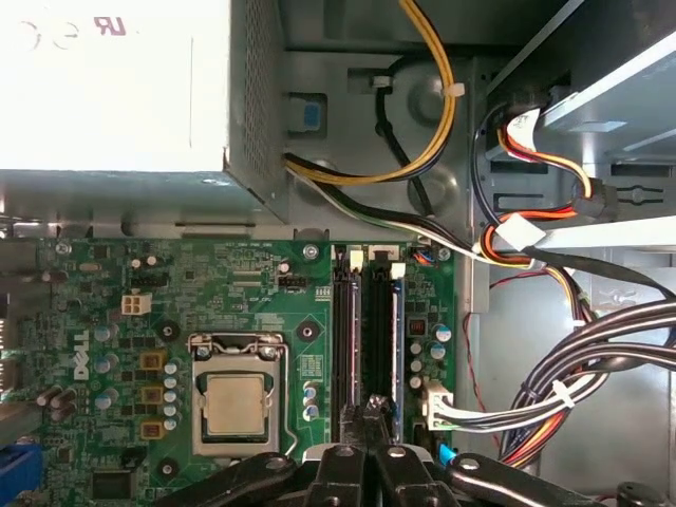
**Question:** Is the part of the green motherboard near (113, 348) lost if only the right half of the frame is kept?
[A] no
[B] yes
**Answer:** [B]

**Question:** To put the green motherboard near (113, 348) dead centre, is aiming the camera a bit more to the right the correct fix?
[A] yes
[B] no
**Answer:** [B]

